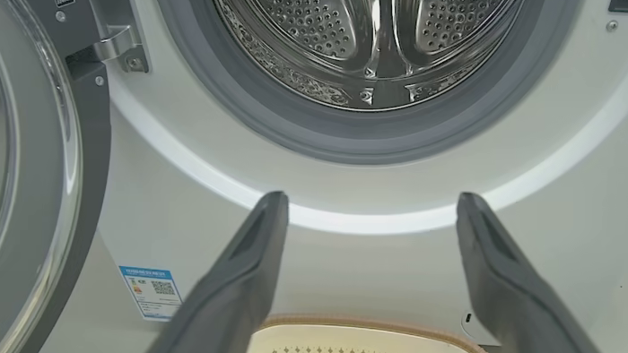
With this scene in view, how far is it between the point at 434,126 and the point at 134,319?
0.504 metres

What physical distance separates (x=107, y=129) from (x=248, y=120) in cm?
11.1

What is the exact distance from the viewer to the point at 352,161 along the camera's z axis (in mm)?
423

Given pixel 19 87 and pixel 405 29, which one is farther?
pixel 405 29

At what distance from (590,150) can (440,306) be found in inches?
10.01

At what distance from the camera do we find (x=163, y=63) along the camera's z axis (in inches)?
15.25

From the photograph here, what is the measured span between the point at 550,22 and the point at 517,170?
5.56 inches

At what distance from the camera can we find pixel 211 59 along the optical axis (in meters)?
0.377

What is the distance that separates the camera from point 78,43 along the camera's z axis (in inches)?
12.76

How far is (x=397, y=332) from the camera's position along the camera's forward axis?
1.529 ft

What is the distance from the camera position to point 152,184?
18.05 inches

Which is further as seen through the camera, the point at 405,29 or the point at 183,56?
the point at 405,29

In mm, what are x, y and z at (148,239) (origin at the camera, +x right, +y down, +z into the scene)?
(-179, 68, 516)

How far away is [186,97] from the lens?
1.332 feet

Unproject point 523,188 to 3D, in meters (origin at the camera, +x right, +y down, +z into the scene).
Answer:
(0.192, 0.012, 0.392)

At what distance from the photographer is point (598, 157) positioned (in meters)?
0.351

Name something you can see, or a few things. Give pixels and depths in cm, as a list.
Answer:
- white washing machine (606, 125): 33.5 cm

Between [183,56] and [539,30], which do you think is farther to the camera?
[183,56]
